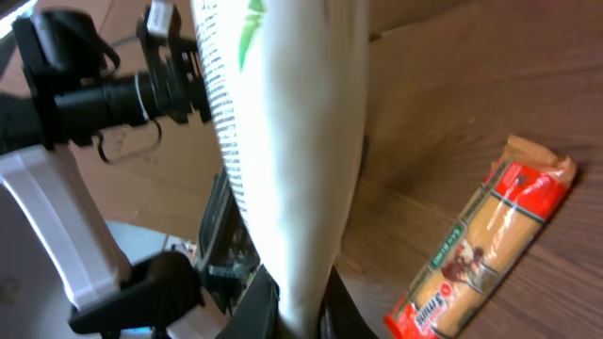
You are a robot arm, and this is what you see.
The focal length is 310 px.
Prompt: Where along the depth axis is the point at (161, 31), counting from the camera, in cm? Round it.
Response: 33 cm.

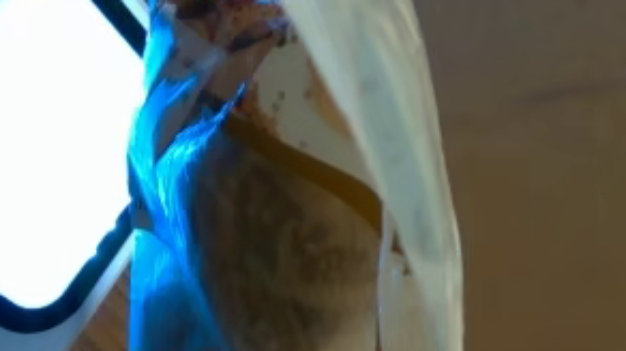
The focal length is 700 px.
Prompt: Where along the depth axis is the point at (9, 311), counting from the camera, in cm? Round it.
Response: 18 cm.

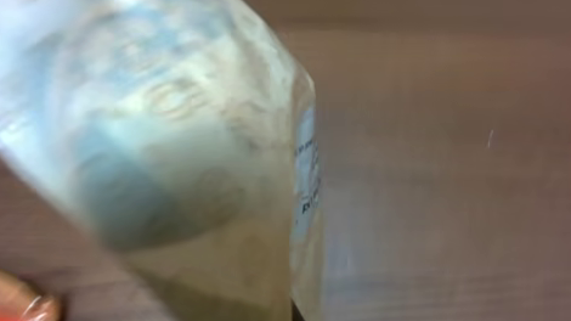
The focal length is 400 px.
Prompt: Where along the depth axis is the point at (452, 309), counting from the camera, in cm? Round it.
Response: 32 cm.

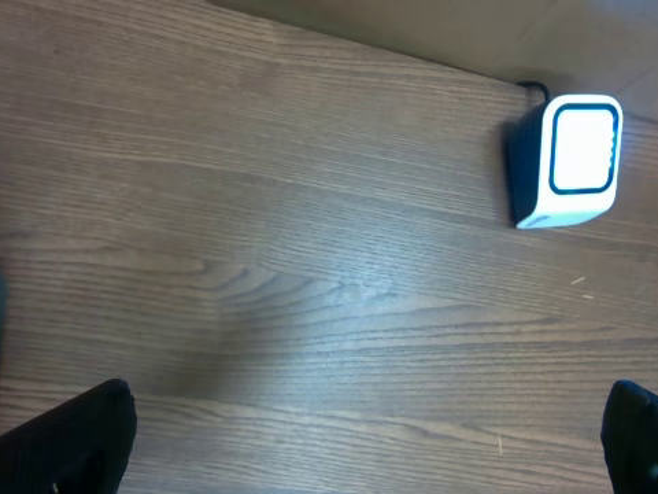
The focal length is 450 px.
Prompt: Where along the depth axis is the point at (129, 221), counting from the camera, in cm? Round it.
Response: 42 cm.

